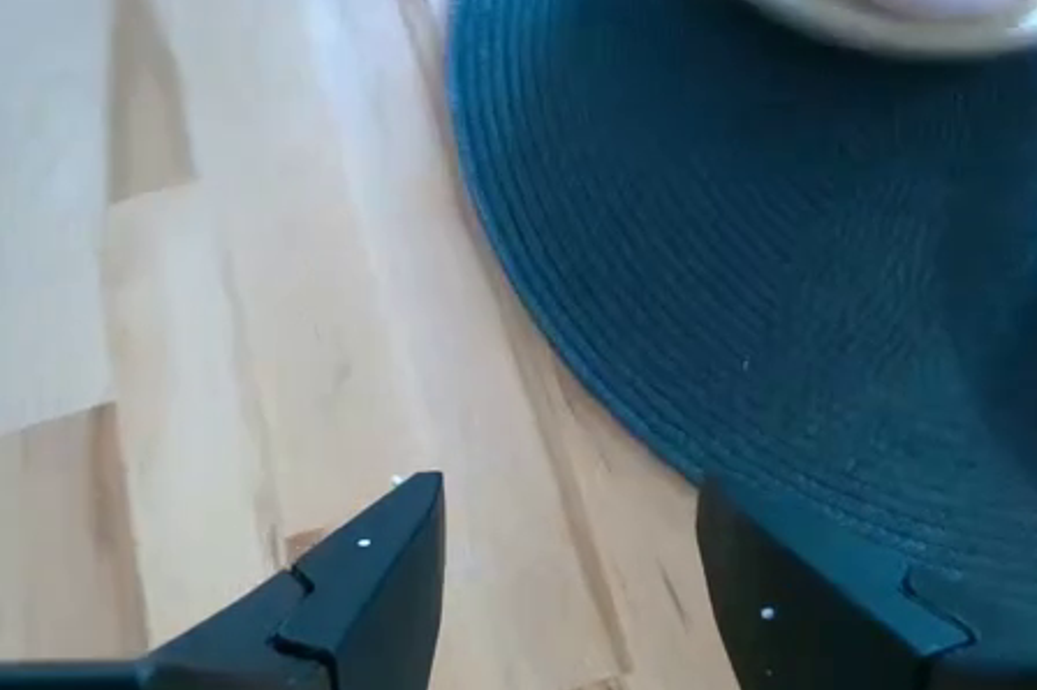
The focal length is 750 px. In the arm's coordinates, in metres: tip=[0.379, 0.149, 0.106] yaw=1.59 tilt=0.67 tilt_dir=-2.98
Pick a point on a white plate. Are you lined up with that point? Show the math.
White plate: pixel (873, 31)
Going straight down, the gripper lands at: (593, 556)
Gap right in the image: about 0.093 m
Gap up in the image: about 0.157 m
Image right, in the arm's axes = (cos(yaw), sin(yaw)) = (cos(1.59), sin(1.59)) = (-0.019, 1.000)
Image up, in the arm's axes = (-sin(yaw), cos(yaw)) = (-1.000, -0.019)
Move = gap right * image right + gap up * image up = 0.093 * (-0.019, 1.000) + 0.157 * (-1.000, -0.019) = (-0.159, 0.090) m
Goal = tip + move = (0.379, 0.149) + (-0.159, 0.090) = (0.220, 0.239) m
Length of the move = sqrt((-0.159)^2 + 0.090^2) = 0.183 m
Lined up (within 0.02 m)? 0.183 >= 0.02, so no
